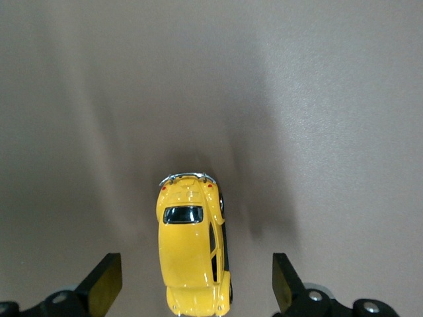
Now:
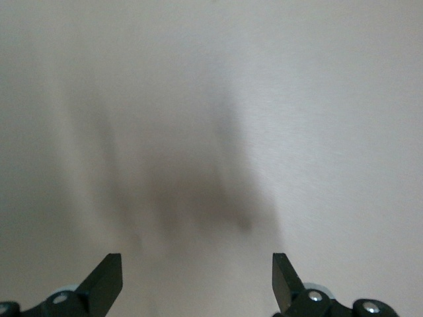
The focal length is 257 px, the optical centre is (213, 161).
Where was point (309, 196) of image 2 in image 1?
[382, 128]
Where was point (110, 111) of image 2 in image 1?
[151, 33]
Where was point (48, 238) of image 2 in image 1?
[89, 176]
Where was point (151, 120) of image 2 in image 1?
[197, 42]
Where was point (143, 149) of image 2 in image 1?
[188, 76]
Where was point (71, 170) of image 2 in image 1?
[110, 102]
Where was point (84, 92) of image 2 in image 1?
[123, 12]
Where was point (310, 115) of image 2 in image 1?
[390, 27]
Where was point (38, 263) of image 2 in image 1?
[80, 202]
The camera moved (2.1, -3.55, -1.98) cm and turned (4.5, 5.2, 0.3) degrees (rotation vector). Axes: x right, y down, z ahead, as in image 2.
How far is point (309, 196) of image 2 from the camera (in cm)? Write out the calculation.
Match in image 1: (382, 128)
Lens distortion: small
Without the rotation = (382, 128) rotated by (-4.5, -5.2, -0.3) degrees = (349, 149)
Shift in y = 149 − 196 = -47 px
Pixels from centre = 149 − 161 = -12 px
Depth = (focal length × move down − pixels from centre × move ahead) / shift = (257 × (-3.55) − (-12) × (-1.98)) / (-47) = (-912.35 − 23.76) / (-47) = -936.11 / (-47) = 19.9 cm
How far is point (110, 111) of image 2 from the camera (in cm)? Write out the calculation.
Match in image 1: (151, 33)
Lens distortion: small
Without the rotation = (151, 33) rotated by (-4.5, -5.2, -0.3) degrees = (128, 55)
Shift in y = 55 − 111 = -56 px
Pixels from centre = 55 − 161 = -106 px
Depth = (focal length × move down − pixels from centre × move ahead) / shift = (257 × (-3.55) − (-106) × (-1.98)) / (-56) = (-912.35 − 209.88) / (-56) = -1122.23 / (-56) = 20.0 cm
